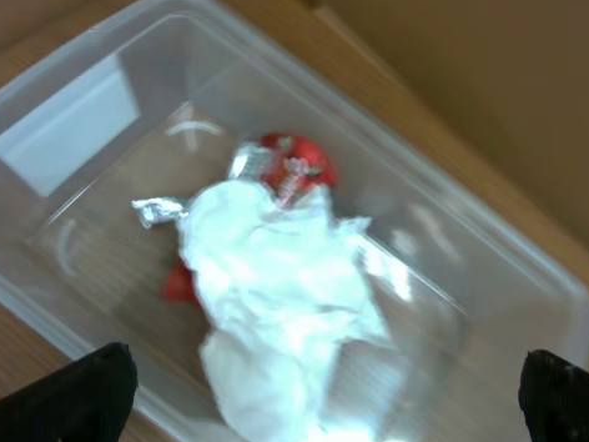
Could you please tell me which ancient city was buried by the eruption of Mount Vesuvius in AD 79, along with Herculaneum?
Pompeii

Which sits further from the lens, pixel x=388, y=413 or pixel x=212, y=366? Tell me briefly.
The farther one is pixel x=388, y=413.

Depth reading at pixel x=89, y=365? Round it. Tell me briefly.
The camera is 8 centimetres from pixel x=89, y=365.

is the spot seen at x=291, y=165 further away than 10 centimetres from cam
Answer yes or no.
yes

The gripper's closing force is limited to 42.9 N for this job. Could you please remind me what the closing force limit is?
42.9 N

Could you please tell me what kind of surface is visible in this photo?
It is a brown surface that looks like wood.

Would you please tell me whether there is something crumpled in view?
Yes, there is.

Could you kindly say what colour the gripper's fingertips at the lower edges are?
The fingertips are black.

